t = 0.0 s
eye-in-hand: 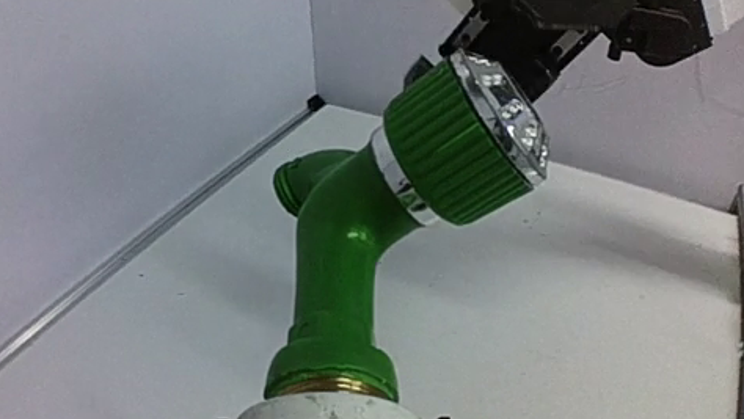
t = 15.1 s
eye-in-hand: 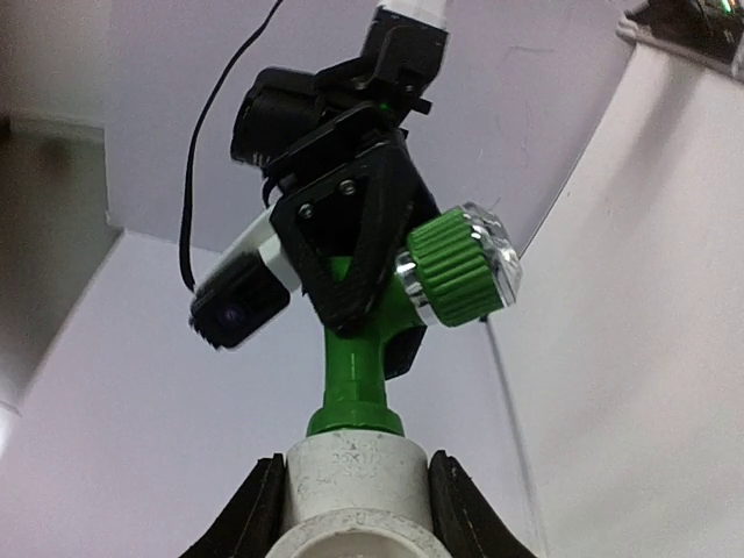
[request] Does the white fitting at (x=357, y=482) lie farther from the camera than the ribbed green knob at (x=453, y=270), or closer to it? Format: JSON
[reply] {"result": "closer"}
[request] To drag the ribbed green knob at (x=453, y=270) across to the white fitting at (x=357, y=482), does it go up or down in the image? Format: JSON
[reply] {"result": "down"}
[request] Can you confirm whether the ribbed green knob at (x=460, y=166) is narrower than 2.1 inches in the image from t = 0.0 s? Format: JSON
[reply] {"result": true}
